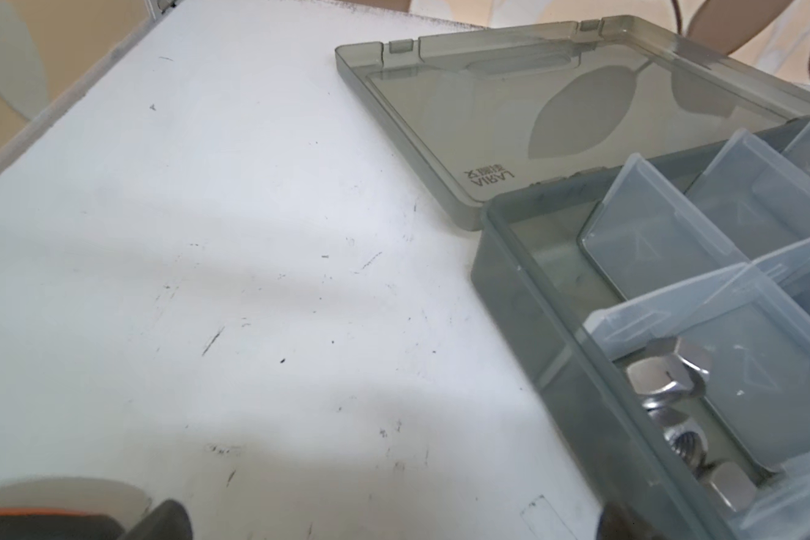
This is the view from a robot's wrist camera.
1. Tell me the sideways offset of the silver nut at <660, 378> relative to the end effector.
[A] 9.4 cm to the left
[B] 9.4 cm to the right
B
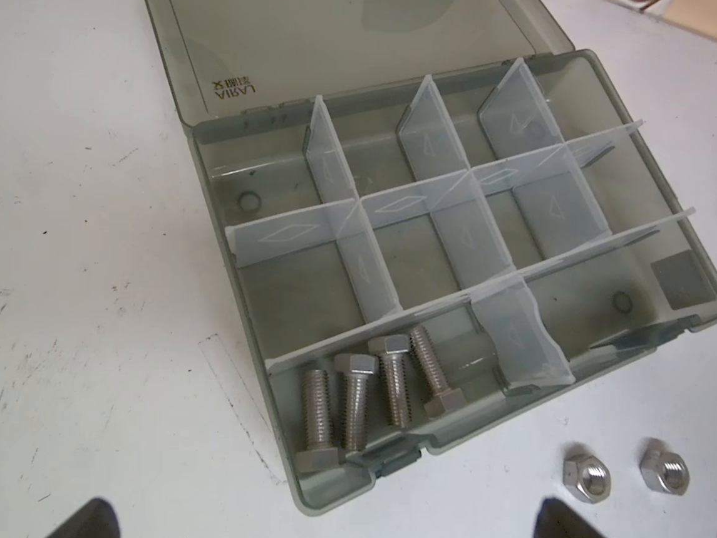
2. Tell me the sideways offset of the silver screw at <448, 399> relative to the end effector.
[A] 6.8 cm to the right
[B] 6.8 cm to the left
A
